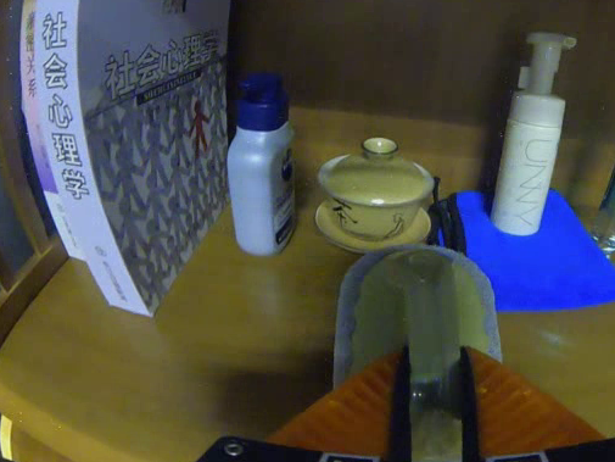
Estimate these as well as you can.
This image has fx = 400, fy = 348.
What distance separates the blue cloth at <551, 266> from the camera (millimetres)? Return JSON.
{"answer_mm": 239}
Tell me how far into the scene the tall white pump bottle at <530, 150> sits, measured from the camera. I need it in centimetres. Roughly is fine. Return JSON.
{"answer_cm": 24}
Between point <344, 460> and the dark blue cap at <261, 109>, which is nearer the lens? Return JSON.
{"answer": "point <344, 460>"}
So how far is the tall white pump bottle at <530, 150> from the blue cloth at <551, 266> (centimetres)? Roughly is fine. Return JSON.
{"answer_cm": 10}
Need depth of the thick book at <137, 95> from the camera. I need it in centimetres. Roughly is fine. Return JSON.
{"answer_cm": 19}
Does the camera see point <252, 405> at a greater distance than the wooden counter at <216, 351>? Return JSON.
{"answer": false}
